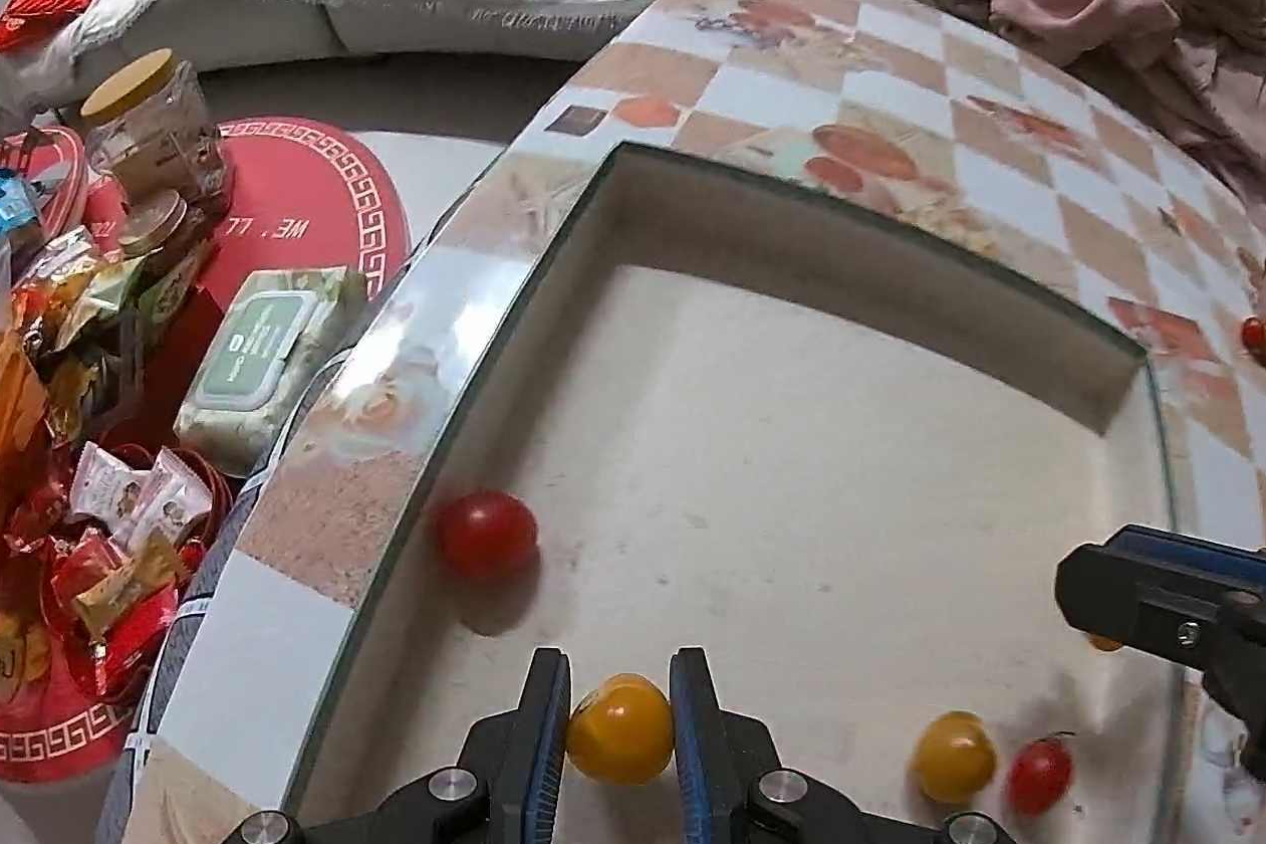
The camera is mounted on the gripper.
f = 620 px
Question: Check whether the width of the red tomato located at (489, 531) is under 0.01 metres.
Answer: No.

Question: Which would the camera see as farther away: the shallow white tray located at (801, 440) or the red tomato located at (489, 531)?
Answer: The shallow white tray.

